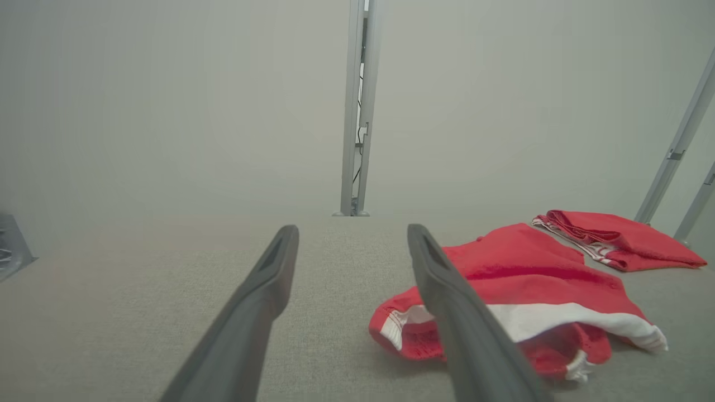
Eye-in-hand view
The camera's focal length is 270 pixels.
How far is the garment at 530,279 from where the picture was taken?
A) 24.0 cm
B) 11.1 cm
A
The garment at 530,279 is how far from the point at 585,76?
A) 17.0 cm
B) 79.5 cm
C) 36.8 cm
B
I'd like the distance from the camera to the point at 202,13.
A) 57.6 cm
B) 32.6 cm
A
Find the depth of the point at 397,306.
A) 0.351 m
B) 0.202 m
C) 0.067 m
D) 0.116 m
B
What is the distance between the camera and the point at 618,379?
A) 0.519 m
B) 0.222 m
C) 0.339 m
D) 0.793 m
B
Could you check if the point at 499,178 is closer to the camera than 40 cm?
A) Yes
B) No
B
